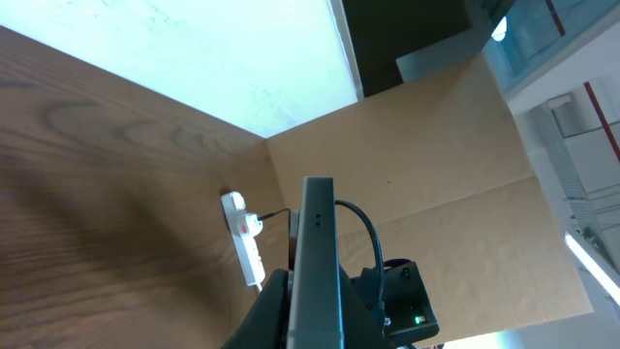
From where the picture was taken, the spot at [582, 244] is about 2.539 m away.
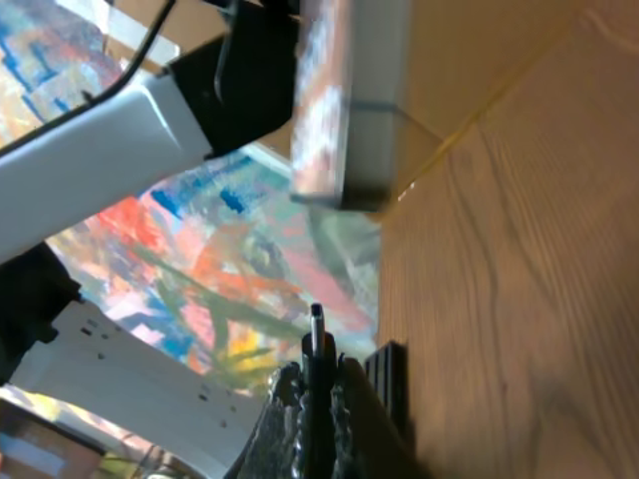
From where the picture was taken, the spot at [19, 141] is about 0.242 m away.
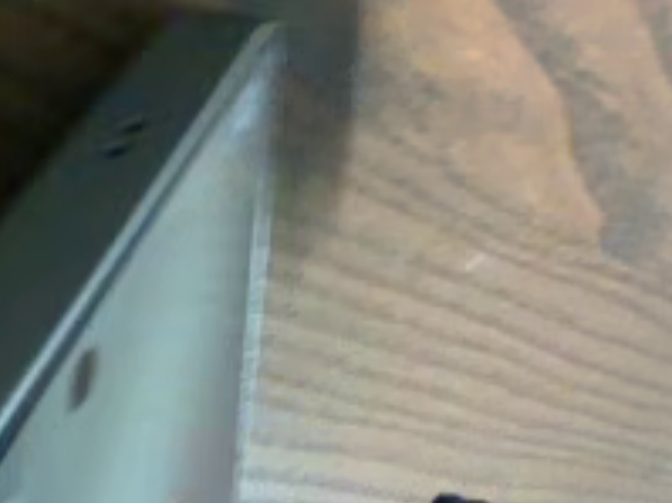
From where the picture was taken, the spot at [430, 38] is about 0.118 m away.
